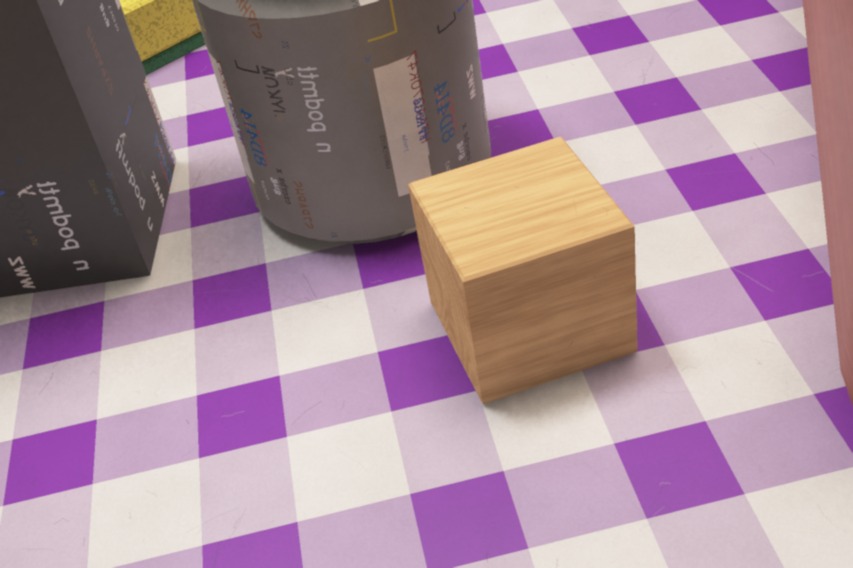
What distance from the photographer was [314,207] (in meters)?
0.327

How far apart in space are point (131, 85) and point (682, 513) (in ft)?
0.729

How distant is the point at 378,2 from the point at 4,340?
15.7 centimetres

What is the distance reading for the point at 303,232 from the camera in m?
0.337

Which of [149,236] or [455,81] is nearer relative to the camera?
[455,81]

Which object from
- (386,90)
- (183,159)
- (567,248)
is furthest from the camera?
(183,159)

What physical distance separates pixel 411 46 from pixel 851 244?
0.417 feet

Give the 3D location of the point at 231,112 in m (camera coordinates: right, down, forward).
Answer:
(-0.059, -0.052, 0.325)

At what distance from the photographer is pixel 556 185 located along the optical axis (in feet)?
0.903

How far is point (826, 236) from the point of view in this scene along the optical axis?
312 millimetres

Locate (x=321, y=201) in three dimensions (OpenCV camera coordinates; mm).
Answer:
(-32, -25, 325)

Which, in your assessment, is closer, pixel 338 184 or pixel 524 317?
pixel 524 317

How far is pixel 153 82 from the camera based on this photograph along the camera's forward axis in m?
0.443

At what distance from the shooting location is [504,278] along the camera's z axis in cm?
25.6

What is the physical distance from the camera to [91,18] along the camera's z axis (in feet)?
1.058

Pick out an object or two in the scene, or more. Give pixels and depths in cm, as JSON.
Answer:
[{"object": "cube", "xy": [527, 267], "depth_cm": 25.7}]

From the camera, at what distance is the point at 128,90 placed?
1.142ft

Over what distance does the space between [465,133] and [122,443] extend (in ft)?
0.446
